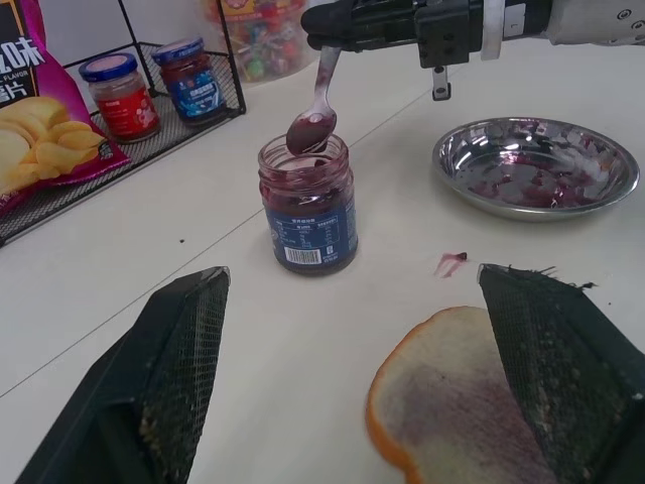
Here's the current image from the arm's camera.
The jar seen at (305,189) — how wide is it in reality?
53 mm
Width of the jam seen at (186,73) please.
52 mm
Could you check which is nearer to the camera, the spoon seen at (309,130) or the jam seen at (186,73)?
the spoon
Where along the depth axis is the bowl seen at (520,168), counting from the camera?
327 mm
